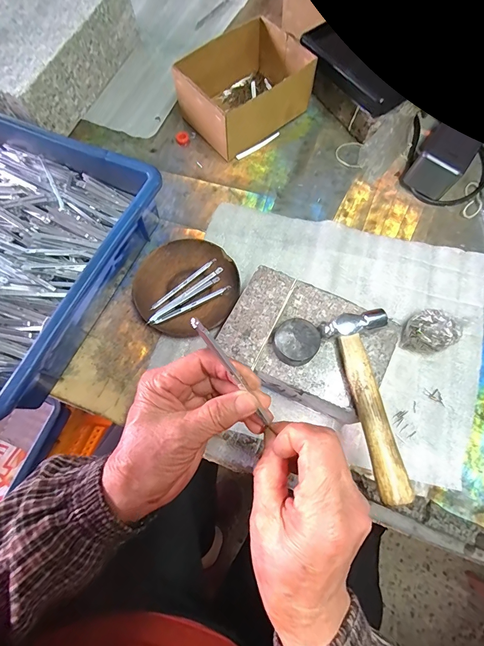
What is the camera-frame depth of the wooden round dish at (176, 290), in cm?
37.8
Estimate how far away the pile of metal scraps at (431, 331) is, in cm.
35.6
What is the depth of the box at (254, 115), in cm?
44.5
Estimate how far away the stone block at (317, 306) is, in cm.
32.9
